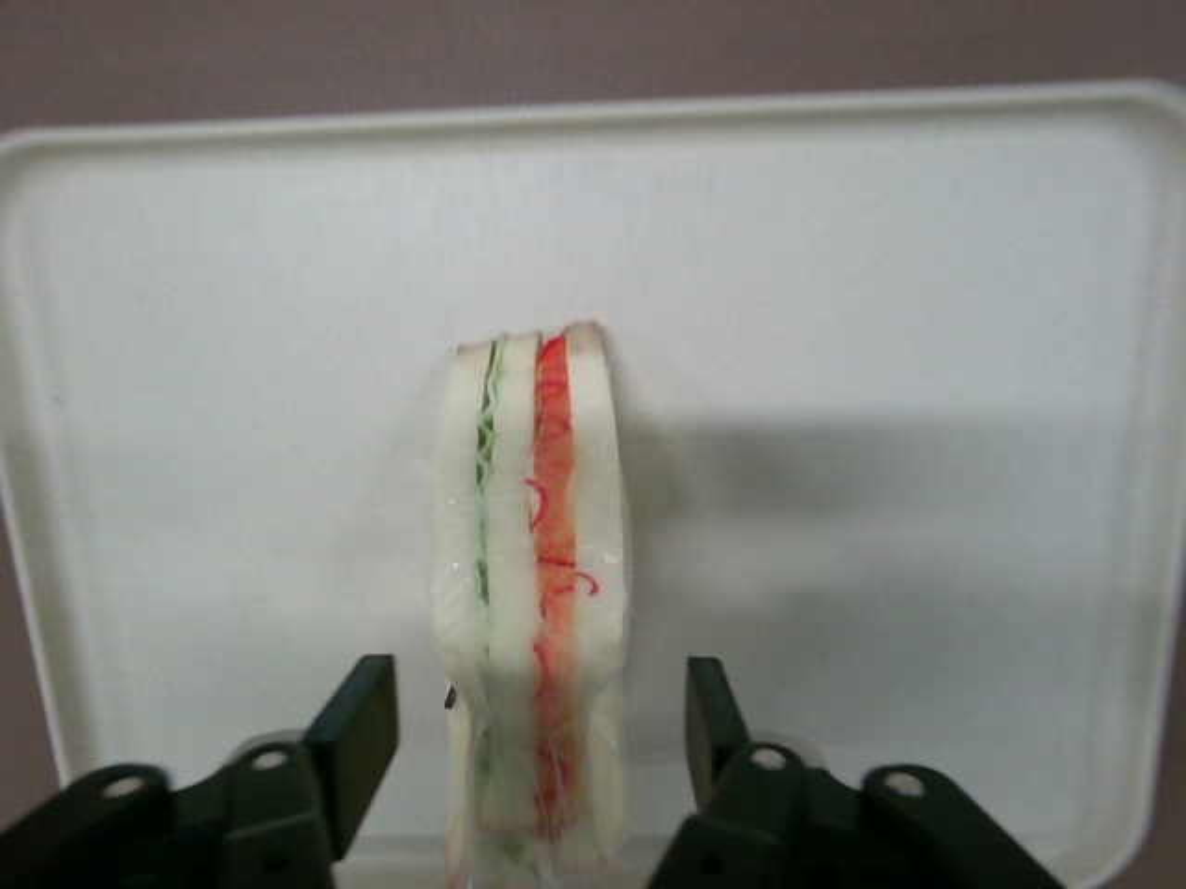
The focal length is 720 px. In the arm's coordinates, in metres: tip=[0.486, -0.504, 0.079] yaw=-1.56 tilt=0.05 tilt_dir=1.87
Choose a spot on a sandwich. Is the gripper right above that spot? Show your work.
Sandwich: at (540, 593)
Where the gripper would land: (544, 684)
Error right in the picture ≈ -0.002 m
Error up in the picture ≈ 0.020 m
Picture right, in the arm's axes = (cos(yaw), sin(yaw)) = (cos(-1.56), sin(-1.56)) = (0.011, -1.000)
Picture up, in the arm's axes = (-sin(yaw), cos(yaw)) = (1.000, 0.011)
Move = error right × picture right + error up × picture up = -0.002 × (0.011, -1.000) + 0.020 × (1.000, 0.011) = (0.020, 0.002) m
New position = tip + move = (0.486, -0.504) + (0.020, 0.002) = (0.506, -0.502) m
Length of the move = √(0.020² + 0.002²) = 0.02010 m
Lined up (within 0.02 m)? 0.02010 ≥ 0.02, so no
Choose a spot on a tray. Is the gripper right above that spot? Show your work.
Tray: at (890, 371)
Where the gripper would land: (544, 684)
Error right in the picture ≈ 0.101 m
Error up in the picture ≈ 0.065 m
Picture right, in the arm's axes = (cos(yaw), sin(yaw)) = (cos(-1.56), sin(-1.56)) = (0.011, -1.000)
Picture up, in the arm's axes = (-sin(yaw), cos(yaw)) = (1.000, 0.011)
Move = error right × picture right + error up × picture up = 0.101 × (0.011, -1.000) + 0.065 × (1.000, 0.011) = (0.066, -0.100) m
New position = tip + move = (0.486, -0.504) + (0.066, -0.100) = (0.552, -0.604) m
Length of the move = √(0.066² + (-0.100)²) = 0.120 m
Lined up (within 0.02 m)? 0.120 ≥ 0.02, so no
